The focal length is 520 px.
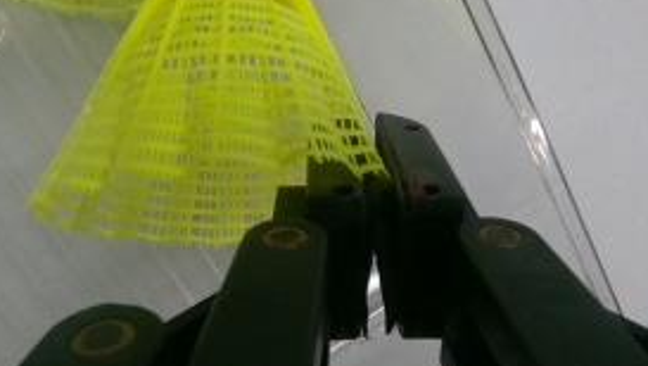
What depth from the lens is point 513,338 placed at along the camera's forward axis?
2.29 inches

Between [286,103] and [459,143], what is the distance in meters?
0.081

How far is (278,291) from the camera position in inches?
2.64

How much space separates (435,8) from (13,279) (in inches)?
5.56

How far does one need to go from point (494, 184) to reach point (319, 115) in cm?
9.0

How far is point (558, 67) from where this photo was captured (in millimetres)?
172

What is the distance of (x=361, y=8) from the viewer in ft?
0.496

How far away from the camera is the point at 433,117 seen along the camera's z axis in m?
0.162

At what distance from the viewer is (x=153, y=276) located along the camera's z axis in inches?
5.70

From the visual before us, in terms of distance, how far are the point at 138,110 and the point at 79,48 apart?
4.6 cm

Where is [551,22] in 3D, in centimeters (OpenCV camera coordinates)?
(7.5, -5.3, 16.9)

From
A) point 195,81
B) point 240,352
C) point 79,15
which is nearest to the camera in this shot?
point 240,352

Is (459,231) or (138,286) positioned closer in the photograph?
(459,231)

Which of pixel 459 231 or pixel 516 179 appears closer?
pixel 459 231

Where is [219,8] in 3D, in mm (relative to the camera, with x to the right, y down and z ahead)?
(-19, -33, 97)

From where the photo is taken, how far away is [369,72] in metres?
0.154

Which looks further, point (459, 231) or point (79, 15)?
point (79, 15)

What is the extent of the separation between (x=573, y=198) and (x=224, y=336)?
0.514ft

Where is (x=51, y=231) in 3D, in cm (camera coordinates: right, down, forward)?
(-7.2, 1.3, 13.6)

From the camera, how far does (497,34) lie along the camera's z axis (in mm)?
164

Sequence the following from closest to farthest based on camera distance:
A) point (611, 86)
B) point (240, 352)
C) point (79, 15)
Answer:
point (240, 352) < point (79, 15) < point (611, 86)

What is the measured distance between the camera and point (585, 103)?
17.6cm
